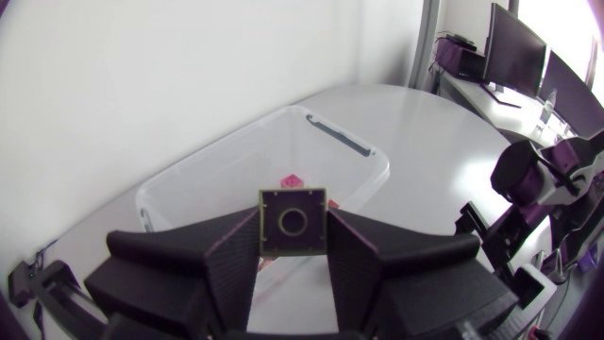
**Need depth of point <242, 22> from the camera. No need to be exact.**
Roughly 17 inches.

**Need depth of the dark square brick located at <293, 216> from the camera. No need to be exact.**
Roughly 4 inches.

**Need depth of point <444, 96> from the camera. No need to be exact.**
Roughly 45 inches.

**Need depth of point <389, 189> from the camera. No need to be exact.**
Roughly 17 inches.

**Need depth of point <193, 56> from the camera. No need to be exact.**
Roughly 16 inches.

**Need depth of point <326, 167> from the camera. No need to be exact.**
Roughly 14 inches.

